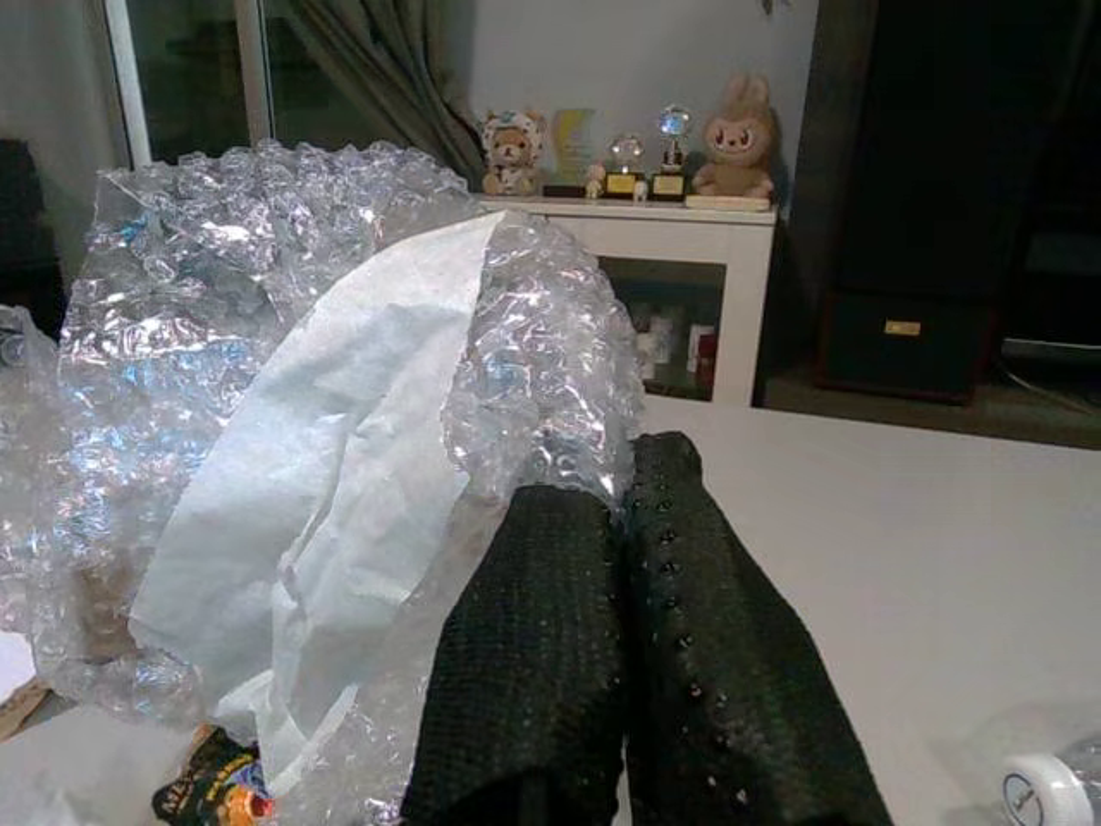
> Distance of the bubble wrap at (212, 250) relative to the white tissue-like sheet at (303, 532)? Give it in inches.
2.4in
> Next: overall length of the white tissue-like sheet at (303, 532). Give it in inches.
4.1in
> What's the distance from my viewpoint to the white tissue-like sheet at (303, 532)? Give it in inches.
4.5in
